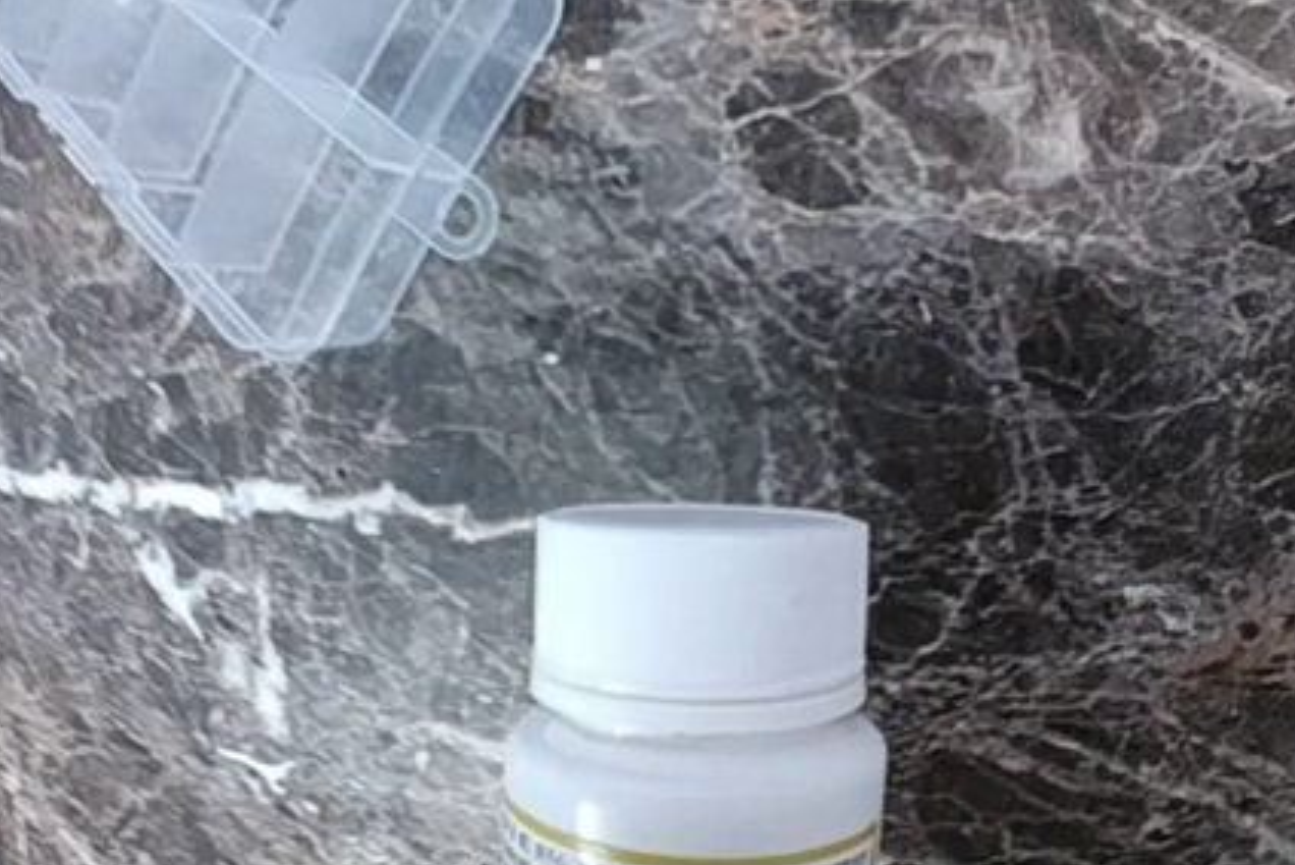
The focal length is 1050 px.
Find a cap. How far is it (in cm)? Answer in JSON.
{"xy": [685, 622], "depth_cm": 7.5}
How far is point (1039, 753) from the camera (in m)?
0.111
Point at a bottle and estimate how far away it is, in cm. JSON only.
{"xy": [697, 759], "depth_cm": 7.4}
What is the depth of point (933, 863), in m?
0.116
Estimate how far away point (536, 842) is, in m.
0.077
